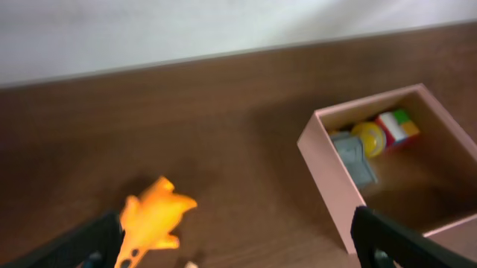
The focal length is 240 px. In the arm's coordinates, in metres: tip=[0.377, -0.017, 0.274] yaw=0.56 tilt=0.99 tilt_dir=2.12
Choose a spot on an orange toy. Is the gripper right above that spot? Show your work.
Orange toy: at (151, 215)
Spot straight below the gripper: (235, 261)
Error right in the image ≈ -0.108 m
Error up in the image ≈ 0.049 m
Image right, in the arm's axes = (cos(yaw), sin(yaw)) = (cos(0.56), sin(0.56)) = (0.847, 0.531)
Image up, in the arm's axes = (-sin(yaw), cos(yaw)) = (-0.531, 0.847)
Move = error right × image right + error up × image up = -0.108 × (0.847, 0.531) + 0.049 × (-0.531, 0.847) = (-0.117, -0.016) m
New position = tip + move = (0.377, -0.017) + (-0.117, -0.016) = (0.260, -0.033) m
Distance to move = √((-0.117)² + (-0.016)²) = 0.118 m
Lined up (within 0.02 m)? 0.118 ≥ 0.02, so no
